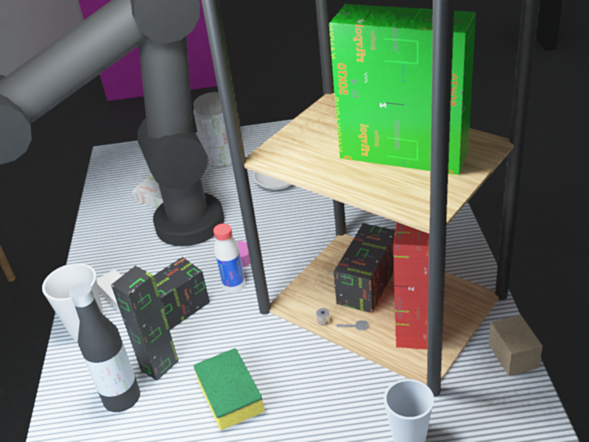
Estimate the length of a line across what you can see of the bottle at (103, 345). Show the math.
Real span ≈ 5.8 cm
Endpoints: (82, 354), (121, 339)
Span in pixels = √((121 − 82)² + (354 − 339)²) = 42 px
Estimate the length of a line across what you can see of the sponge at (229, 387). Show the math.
Real span ≈ 7.4 cm
Endpoints: (205, 398), (251, 378)
Span in pixels = √((251 − 205)² + (398 − 378)²) = 50 px
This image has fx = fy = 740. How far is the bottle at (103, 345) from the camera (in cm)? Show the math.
Depth = focal length × real span ÷ span in pixels = 740 × 5.8 ÷ 42 = 102.2 cm
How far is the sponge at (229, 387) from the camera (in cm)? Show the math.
Depth = focal length × real span ÷ span in pixels = 740 × 7.4 ÷ 50 = 109.5 cm
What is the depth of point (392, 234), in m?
1.27
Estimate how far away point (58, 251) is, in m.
2.85
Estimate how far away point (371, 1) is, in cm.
442.5
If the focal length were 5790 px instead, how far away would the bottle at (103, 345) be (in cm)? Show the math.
Depth = focal length × real span ÷ span in pixels = 5790 × 5.8 ÷ 42 = 799.6 cm
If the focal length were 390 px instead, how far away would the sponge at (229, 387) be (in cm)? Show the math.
Depth = focal length × real span ÷ span in pixels = 390 × 7.4 ÷ 50 = 57.7 cm
